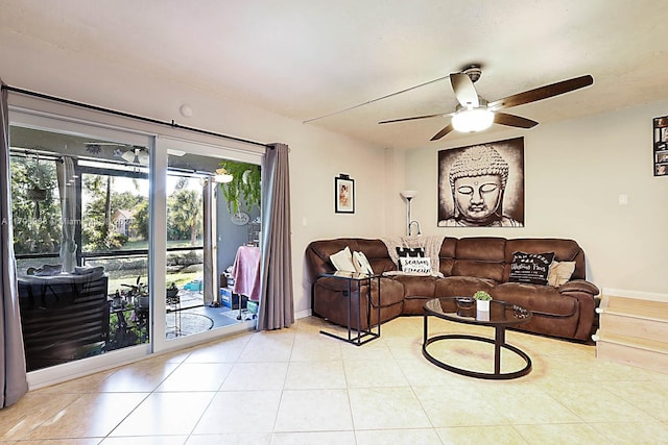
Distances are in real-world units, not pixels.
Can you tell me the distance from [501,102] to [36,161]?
12.0 ft

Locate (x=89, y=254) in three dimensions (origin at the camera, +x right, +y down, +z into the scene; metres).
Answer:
(-2.06, 0.27, 2.73)

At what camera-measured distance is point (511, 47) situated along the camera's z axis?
246cm

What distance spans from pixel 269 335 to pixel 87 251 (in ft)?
6.21

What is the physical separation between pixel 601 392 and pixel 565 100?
2.91m

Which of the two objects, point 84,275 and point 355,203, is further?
point 355,203

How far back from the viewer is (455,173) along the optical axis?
5.25 m

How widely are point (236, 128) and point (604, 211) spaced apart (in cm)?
450

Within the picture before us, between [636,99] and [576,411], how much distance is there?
342 centimetres

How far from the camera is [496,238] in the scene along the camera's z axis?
15.2 ft

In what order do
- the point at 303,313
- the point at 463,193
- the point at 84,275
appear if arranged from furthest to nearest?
the point at 463,193, the point at 303,313, the point at 84,275

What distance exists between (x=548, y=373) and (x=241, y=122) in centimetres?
379

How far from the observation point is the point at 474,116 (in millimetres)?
2678

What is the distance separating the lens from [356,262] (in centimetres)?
434

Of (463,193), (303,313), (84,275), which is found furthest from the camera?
(463,193)

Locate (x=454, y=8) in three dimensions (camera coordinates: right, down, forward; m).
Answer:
(0.75, -1.32, 2.01)

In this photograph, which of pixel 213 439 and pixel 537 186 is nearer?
pixel 213 439

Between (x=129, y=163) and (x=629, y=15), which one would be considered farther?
(x=129, y=163)

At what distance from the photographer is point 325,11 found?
2.04 metres

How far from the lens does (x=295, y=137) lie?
4246 millimetres

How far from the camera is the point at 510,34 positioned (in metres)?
2.30

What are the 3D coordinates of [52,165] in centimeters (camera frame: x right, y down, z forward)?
(-222, -45, 256)

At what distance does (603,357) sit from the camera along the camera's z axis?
9.54ft
